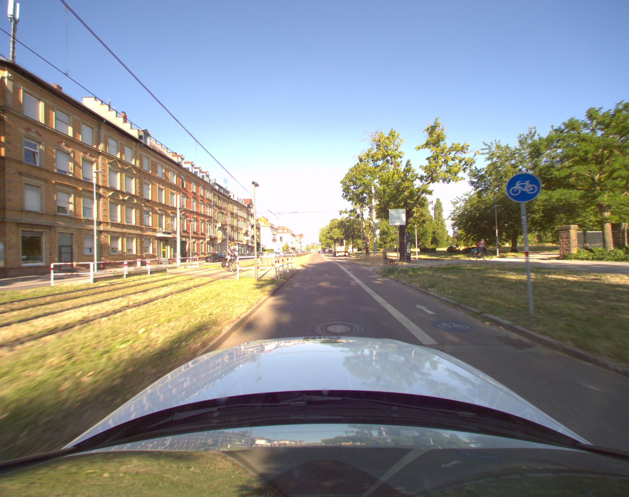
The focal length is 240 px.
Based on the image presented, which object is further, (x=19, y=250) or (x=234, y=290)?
(x=19, y=250)

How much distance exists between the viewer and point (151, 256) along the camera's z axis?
32215mm

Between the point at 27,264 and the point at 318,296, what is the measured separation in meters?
25.9

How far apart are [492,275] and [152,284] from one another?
15.1 m

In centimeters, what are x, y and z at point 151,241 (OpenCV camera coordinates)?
(-2300, -76, 3229)

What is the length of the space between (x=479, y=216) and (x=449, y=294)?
25759 mm

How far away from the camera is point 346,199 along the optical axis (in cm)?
4092

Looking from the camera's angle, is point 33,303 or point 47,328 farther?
point 33,303

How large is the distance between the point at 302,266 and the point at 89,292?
14070 millimetres

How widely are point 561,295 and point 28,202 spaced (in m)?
32.8

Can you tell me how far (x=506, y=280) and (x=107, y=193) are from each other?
3528 cm

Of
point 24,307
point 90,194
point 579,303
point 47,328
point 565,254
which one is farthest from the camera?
point 90,194

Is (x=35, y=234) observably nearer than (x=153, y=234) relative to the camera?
Yes

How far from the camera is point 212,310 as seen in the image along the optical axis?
521cm

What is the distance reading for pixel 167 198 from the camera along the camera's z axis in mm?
36029

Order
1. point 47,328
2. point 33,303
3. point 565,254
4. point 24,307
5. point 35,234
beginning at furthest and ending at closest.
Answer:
1. point 35,234
2. point 565,254
3. point 33,303
4. point 24,307
5. point 47,328

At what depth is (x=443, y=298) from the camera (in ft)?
22.7

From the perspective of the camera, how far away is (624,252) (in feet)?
46.9

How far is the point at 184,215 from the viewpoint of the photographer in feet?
132

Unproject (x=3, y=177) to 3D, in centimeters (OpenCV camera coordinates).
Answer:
(-2347, -512, 1751)

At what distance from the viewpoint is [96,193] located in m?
24.6

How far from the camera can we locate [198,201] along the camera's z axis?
45.1 m

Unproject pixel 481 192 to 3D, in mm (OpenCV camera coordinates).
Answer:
(18517, -6112, 26782)
